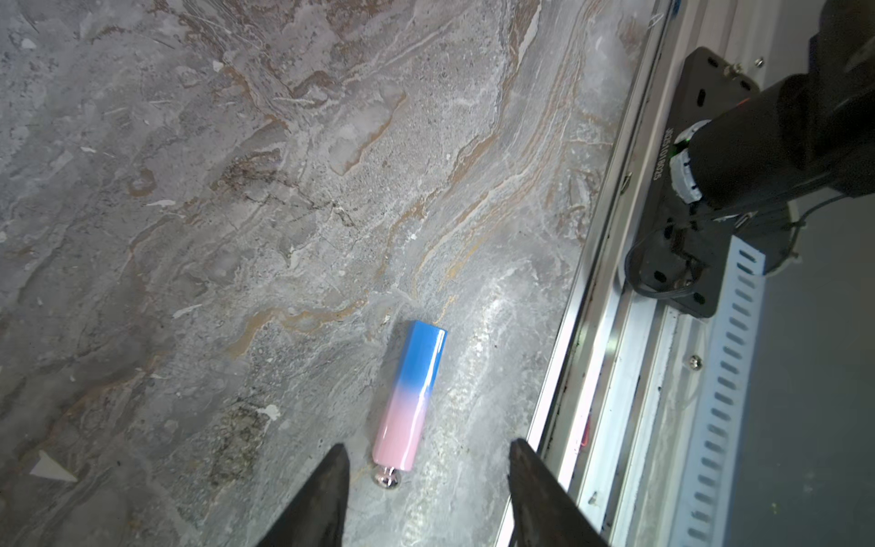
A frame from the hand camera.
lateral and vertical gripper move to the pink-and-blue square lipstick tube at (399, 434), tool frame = left by 15 millimetres, then down by 44 millimetres
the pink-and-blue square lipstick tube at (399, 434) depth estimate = 151 millimetres
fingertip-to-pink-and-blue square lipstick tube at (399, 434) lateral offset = left by 15 millimetres
